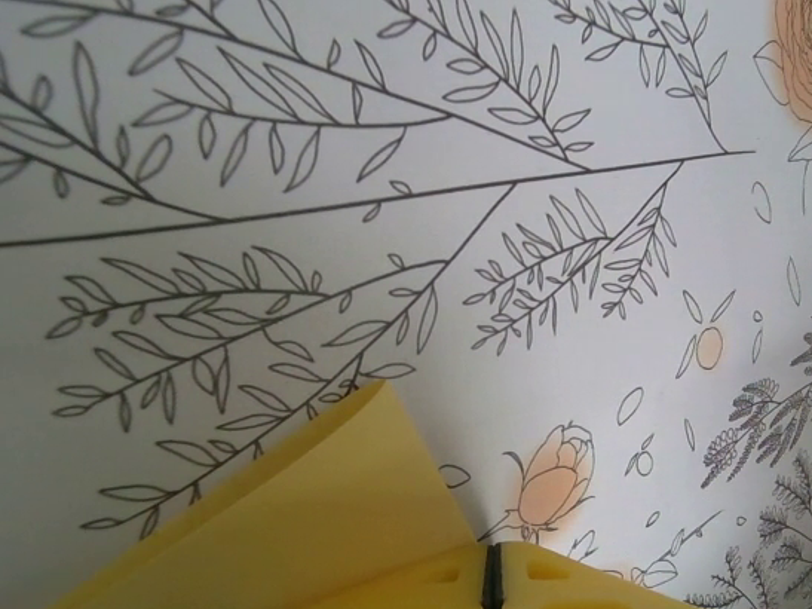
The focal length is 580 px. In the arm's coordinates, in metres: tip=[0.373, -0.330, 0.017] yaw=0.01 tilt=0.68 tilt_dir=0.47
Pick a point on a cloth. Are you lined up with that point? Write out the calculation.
Cloth: pixel (446, 147)
Going straight down, the gripper lands at: (486, 564)
Error right in the picture ~ -0.006 m
Error up in the picture ~ 0.064 m
Picture right, in the arm's axes = (cos(yaw), sin(yaw)) = (cos(0.01), sin(0.01)) = (1.000, 0.010)
Picture up, in the arm's axes = (-sin(yaw), cos(yaw)) = (-0.010, 1.000)
Move = error right * picture right + error up * picture up = -0.006 * (1.000, 0.010) + 0.064 * (-0.010, 1.000) = (-0.007, 0.064) m
Target = tip + move = (0.373, -0.330) + (-0.007, 0.064) = (0.366, -0.266) m
Length of the move = sqrt((-0.007)**2 + 0.064**2) = 0.064 m
Lined up (within 0.02 m)? 0.064 >= 0.02, so no
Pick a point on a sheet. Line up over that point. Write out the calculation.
Sheet: pixel (267, 541)
Going straight down, the gripper lands at: (486, 564)
Error right in the picture ~ -0.034 m
Error up in the picture ~ 0.015 m
Picture right, in the arm's axes = (cos(yaw), sin(yaw)) = (cos(0.01), sin(0.01)) = (1.000, 0.010)
Picture up, in the arm's axes = (-sin(yaw), cos(yaw)) = (-0.010, 1.000)
Move = error right * picture right + error up * picture up = -0.034 * (1.000, 0.010) + 0.015 * (-0.010, 1.000) = (-0.034, 0.015) m
Target = tip + move = (0.373, -0.330) + (-0.034, 0.015) = (0.339, -0.315) m
Length of the move = sqrt((-0.034)**2 + 0.015**2) = 0.037 m
Already lined up (within 0.02 m)? 0.037 >= 0.02, so no
